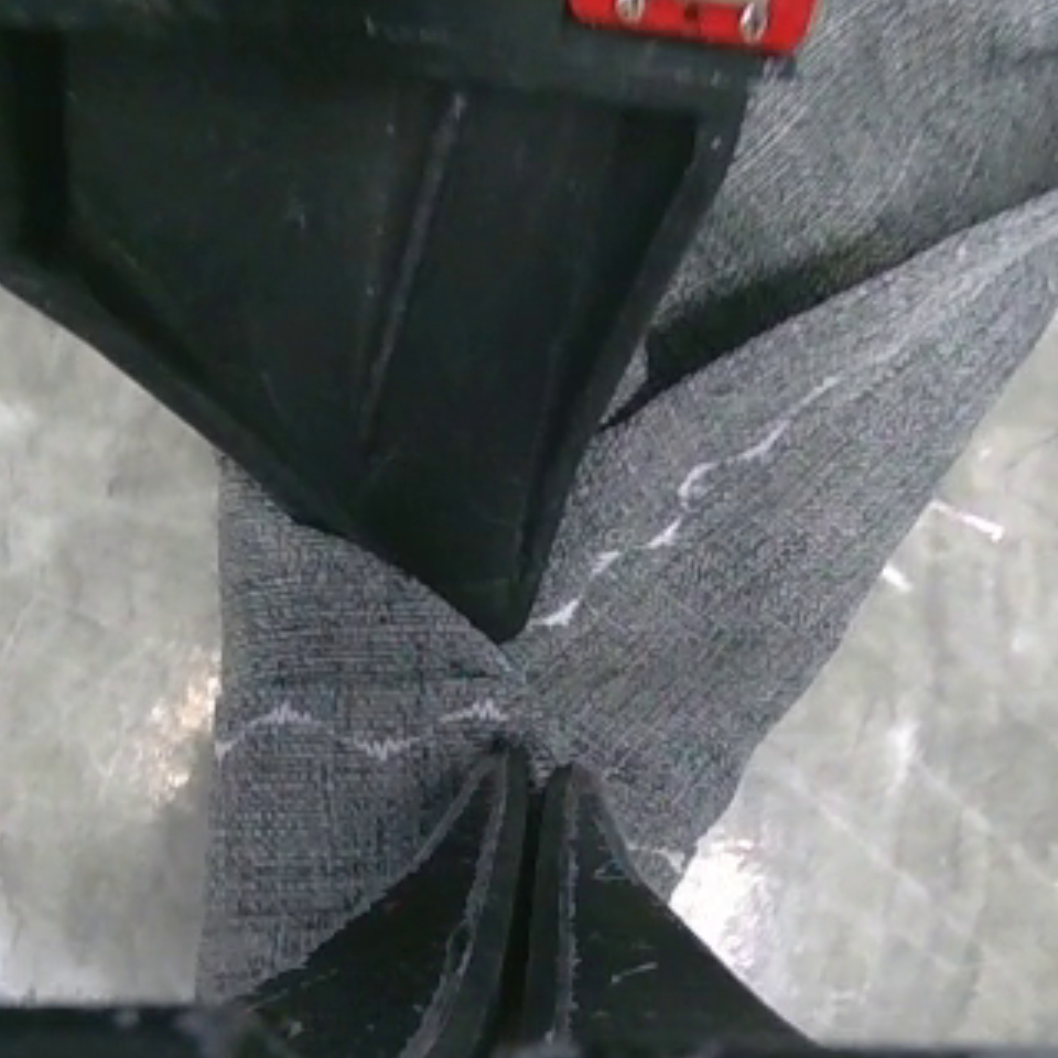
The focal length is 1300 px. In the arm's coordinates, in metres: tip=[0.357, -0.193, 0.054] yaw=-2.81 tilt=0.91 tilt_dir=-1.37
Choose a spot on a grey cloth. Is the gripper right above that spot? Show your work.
Grey cloth: at (1056, 18)
Going straight down, the gripper lands at: (516, 769)
Offset right in the picture ≈ 0.074 m
Offset up in the picture ≈ 0.109 m
Picture right, in the arm's axes = (cos(yaw), sin(yaw)) = (cos(-2.81), sin(-2.81)) = (-0.946, -0.326)
Picture up, in the arm's axes = (-sin(yaw), cos(yaw)) = (0.326, -0.946)
Move = offset right × picture right + offset up × picture up = 0.074 × (-0.946, -0.326) + 0.109 × (0.326, -0.946) = (-0.034, -0.127) m
Goal = tip + move = (0.357, -0.193) + (-0.034, -0.127) = (0.323, -0.320) m
Distance to move = √((-0.034)² + (-0.127)²) = 0.131 m
Lined up (within 0.02 m)? 0.131 ≥ 0.02, so no
